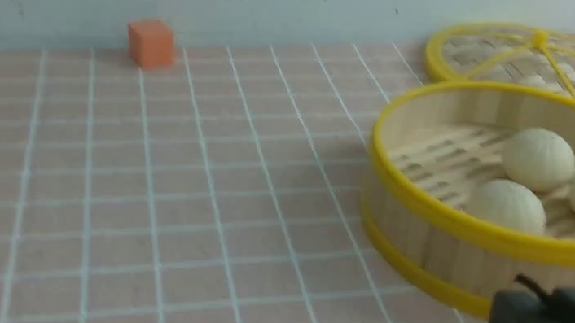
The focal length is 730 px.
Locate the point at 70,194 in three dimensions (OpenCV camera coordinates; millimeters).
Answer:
(-166, 25, 555)

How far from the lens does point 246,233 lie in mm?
536

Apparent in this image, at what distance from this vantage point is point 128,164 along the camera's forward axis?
1.956ft

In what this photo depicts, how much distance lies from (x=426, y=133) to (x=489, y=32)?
313 mm

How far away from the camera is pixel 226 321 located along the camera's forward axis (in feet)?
1.509

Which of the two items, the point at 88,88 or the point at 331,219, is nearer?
the point at 331,219

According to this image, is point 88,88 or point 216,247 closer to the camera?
point 216,247

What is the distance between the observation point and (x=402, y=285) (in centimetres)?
50.7

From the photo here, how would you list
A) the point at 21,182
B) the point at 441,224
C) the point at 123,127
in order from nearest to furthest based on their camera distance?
the point at 441,224 → the point at 21,182 → the point at 123,127

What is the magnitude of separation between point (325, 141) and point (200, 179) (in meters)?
0.134

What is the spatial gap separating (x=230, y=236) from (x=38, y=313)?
0.475 feet

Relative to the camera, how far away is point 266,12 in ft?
2.657

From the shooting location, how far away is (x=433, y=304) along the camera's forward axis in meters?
0.493

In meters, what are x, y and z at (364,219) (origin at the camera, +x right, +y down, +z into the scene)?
(0.056, 0.042, 0.542)

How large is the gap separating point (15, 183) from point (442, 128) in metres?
0.349

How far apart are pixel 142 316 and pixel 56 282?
0.064 m

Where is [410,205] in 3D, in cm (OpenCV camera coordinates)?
(8.0, 2.9, 48.3)

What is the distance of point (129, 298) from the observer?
46.8cm

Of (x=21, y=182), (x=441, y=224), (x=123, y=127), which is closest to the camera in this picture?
(x=441, y=224)

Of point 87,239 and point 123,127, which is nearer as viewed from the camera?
point 87,239

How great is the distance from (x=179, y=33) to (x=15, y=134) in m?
0.240

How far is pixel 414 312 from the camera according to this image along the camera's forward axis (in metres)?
0.486

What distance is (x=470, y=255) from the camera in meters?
0.469
